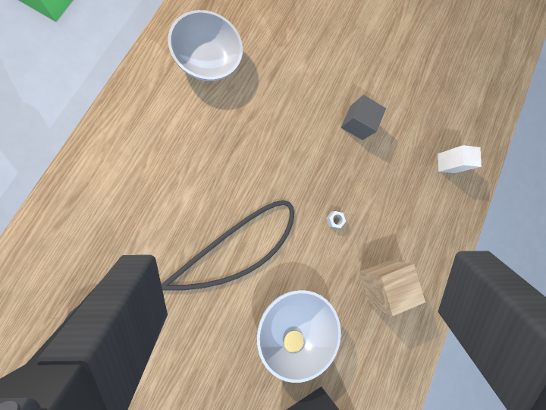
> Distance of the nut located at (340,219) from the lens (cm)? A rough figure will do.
35 centimeters from the camera.
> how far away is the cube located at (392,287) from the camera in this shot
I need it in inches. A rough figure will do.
It's roughly 12 inches from the lens.
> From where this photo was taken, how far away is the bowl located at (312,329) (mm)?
The depth is 332 millimeters.
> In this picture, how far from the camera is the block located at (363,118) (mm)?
Estimated at 343 millimeters.
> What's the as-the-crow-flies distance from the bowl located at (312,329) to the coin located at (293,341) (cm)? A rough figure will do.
About 3 centimeters apart.
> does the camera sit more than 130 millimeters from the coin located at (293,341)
Yep.
